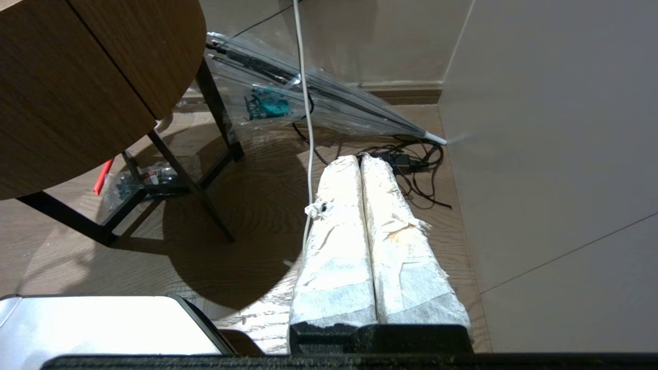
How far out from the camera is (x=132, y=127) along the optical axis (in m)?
0.332

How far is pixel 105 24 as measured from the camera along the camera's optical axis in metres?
0.256

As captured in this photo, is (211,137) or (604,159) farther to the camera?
(211,137)

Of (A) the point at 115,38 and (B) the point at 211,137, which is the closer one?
(A) the point at 115,38

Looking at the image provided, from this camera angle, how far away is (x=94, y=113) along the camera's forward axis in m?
0.294

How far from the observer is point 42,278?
70.1cm

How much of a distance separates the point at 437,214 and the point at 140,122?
63.7 centimetres

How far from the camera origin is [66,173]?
0.321 m

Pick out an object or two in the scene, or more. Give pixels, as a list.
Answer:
- clear umbrella (318, 97)

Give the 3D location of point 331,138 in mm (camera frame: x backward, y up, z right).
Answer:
(-910, 132, 7)

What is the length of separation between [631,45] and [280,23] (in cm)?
57.4

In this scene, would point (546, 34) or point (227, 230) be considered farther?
point (227, 230)

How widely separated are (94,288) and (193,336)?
44.7 cm

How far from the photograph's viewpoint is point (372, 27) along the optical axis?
65.9cm

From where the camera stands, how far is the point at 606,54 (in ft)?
0.987

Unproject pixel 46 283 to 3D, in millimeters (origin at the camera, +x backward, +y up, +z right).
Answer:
(-697, -206, -599)

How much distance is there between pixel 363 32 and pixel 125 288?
2.430ft

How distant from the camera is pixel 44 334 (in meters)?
0.419
